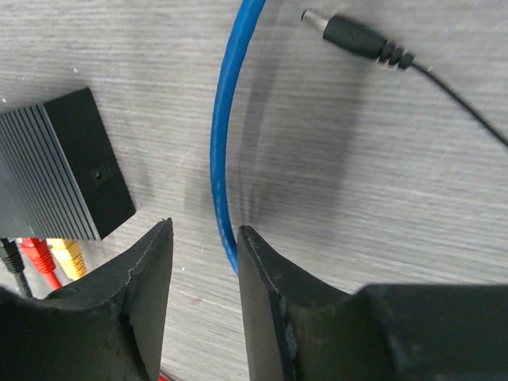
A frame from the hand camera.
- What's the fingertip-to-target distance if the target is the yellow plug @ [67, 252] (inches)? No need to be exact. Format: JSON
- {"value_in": 3}
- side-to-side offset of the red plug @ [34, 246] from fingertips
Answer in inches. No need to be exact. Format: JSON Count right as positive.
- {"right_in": -4}
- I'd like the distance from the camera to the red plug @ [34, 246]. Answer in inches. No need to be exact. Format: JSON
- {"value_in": 8}
